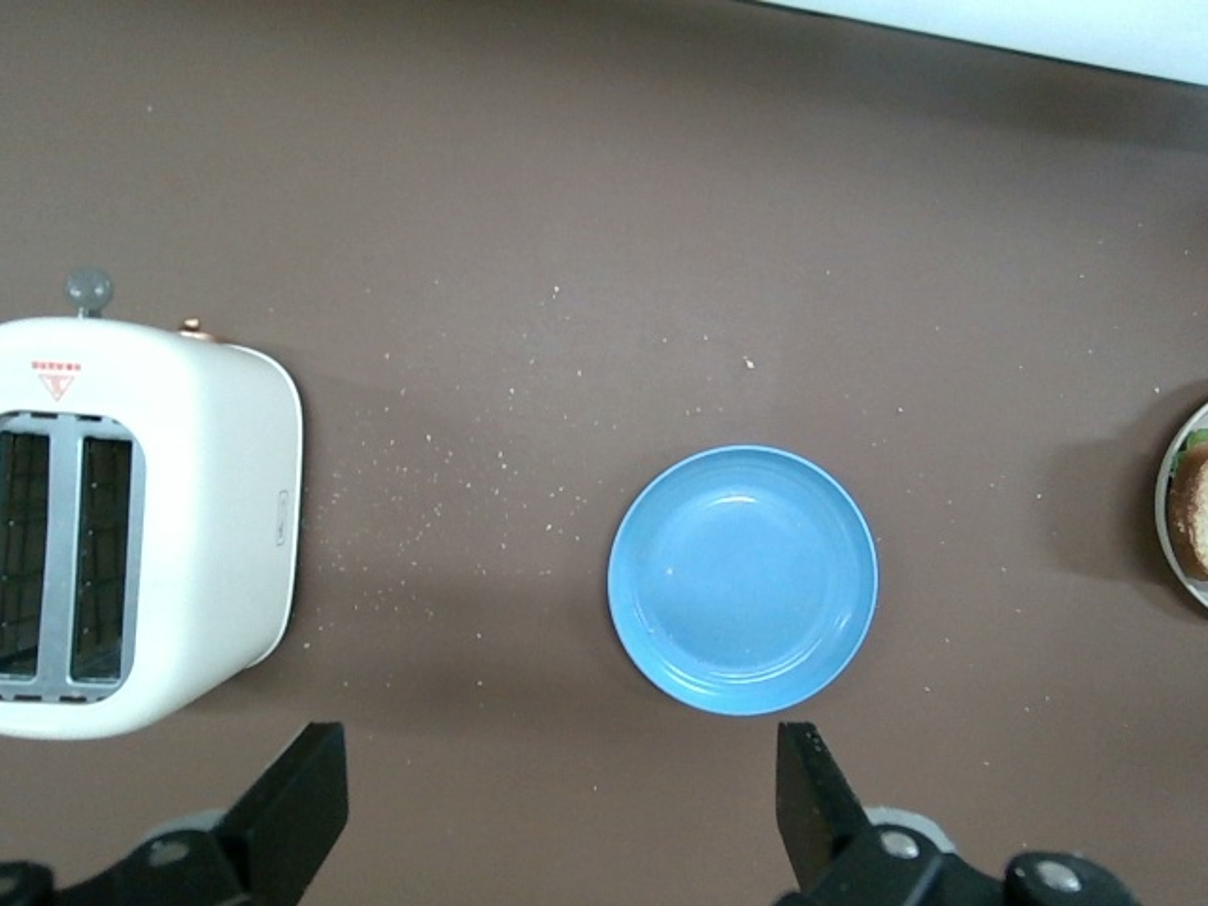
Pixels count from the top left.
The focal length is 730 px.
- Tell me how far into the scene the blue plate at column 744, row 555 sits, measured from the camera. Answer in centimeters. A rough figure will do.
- around 55cm
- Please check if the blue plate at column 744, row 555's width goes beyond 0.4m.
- nope
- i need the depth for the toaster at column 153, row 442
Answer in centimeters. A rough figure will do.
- around 37cm
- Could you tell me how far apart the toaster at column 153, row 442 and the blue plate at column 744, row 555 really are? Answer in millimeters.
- around 386mm
